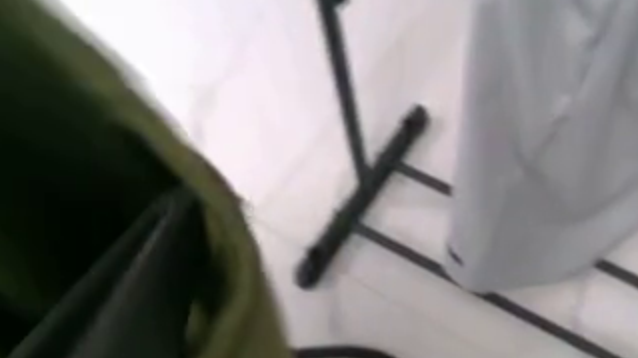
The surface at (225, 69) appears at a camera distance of 137.0 centimeters.
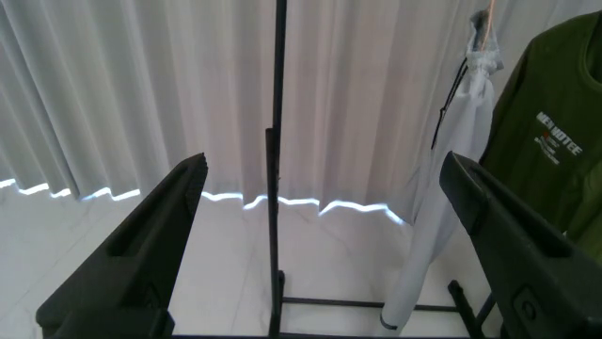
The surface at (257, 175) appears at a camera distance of 163.2 centimeters.
